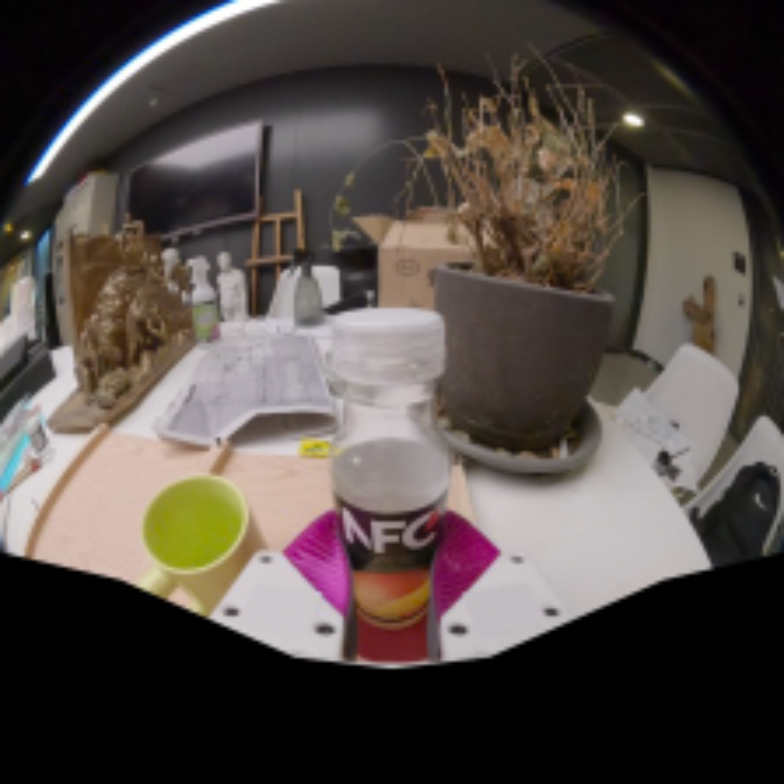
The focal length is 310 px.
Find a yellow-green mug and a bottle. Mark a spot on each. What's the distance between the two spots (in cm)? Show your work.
Yellow-green mug: at (197, 533), depth ≈ 17.3 cm
Bottle: at (390, 460), depth ≈ 9.5 cm
Offset in the image plane ≈ 16.8 cm
Depth offset = 17.3 - 9.5 = 7.8 cm
Total distance = √(offset in the image plane² + depth offset²) = √(16.8² + 7.8²) = 18.5 cm
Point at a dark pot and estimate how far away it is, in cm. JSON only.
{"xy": [523, 362], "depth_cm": 26.9}
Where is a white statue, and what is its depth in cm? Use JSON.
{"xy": [232, 288], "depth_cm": 186.3}
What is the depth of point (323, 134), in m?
1.65
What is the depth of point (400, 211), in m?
2.01
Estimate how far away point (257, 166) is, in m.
1.65
